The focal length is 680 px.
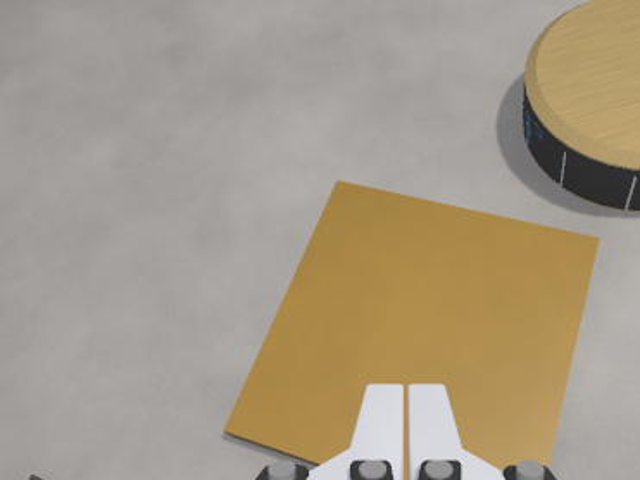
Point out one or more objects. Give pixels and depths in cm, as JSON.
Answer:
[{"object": "tile", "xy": [420, 325], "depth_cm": 23.2}]

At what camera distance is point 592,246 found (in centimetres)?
23.1

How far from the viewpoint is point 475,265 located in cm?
23.8

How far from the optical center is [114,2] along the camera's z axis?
0.369 meters

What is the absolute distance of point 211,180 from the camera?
11.60 inches

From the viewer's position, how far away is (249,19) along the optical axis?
34.0 cm

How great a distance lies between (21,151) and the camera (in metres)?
0.327

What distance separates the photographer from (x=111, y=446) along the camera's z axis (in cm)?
24.6

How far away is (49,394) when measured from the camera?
26.1 centimetres

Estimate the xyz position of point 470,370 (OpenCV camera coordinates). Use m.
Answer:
(0.049, 0.042, 0.220)

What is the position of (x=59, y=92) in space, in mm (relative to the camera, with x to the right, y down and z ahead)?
(-123, -71, 342)
